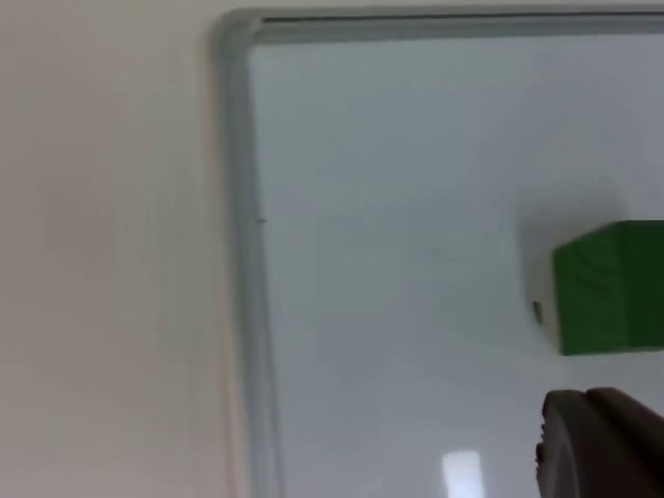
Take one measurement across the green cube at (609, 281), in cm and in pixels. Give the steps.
Physical span ≈ 4.8 cm
Edge pixels: (606, 225), (614, 351)
Apparent span = √((614 - 606)² + (351 - 225)²) = 126 px
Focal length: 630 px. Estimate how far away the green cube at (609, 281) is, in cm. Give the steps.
Depth = focal length · physical span / apparent span = 630 · 4.8 / 126 = 24.0 cm
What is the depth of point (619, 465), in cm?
8.9
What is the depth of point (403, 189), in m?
0.295
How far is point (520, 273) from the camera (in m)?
0.295
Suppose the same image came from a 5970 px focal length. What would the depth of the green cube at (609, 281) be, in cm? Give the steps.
Depth = focal length · physical span / apparent span = 5970 · 4.8 / 126 = 227.4 cm
